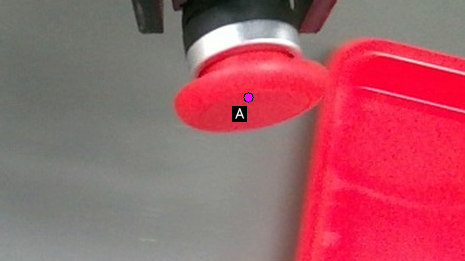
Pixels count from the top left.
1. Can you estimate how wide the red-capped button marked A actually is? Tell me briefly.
The red-capped button marked A is approximately 1.5 in in width.
